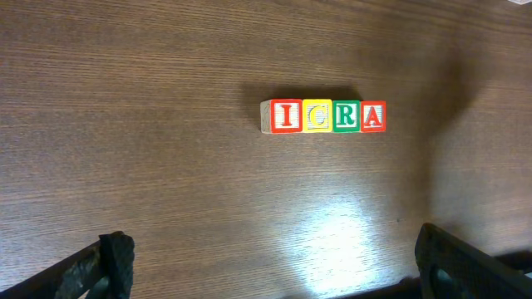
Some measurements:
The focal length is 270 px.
Is the cube at (374, 108) less than 520 mm from the gripper's fingertips? (Y/N) -> Y.
By how much, and which way, is the partly cropped yellow block off to the side of the gripper? -> 46 mm right, approximately.
What distance along the pointing axis separates the jaws from the partly cropped yellow block? -> That'd be 167 mm.
